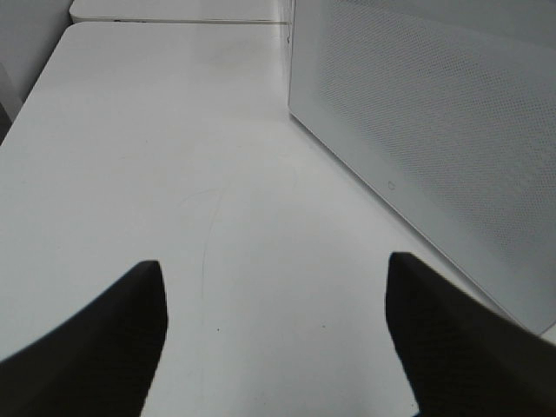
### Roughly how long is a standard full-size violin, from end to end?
About 60 centimetres

### i need the depth for the spot at column 211, row 328
Round it.
approx. 0.37 metres

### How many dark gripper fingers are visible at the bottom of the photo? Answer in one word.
Two

### Camera-to-spot at column 104, row 74 range? Round it.
approx. 0.60 metres

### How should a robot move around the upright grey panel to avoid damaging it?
It should move slowly and keep its fingers clear of the panel so they don't bump or scrape it.

### Distance of the white perforated panel near column 434, row 130 from the lens? Round it.
approx. 0.35 metres

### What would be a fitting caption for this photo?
A gripper hovers over a bare, pale surface beside a grey panel.

### The white perforated panel near column 434, row 130 and the spot at column 321, row 57: distance? Round it.
approx. 0.15 metres

